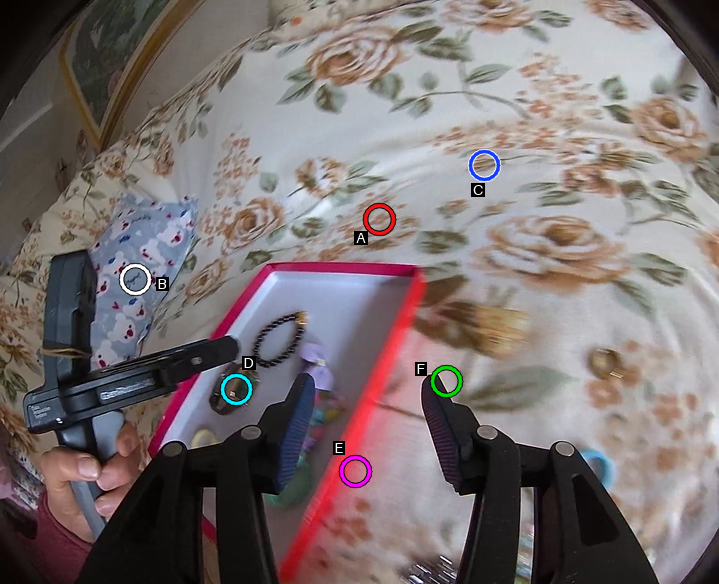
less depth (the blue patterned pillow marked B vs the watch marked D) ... watch
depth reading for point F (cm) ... 19.4
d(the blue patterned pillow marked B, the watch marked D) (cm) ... 52.0
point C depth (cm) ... 34.5
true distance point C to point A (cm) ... 18.3
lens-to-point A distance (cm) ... 38.0
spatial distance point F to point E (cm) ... 9.3
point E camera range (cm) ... 16.8
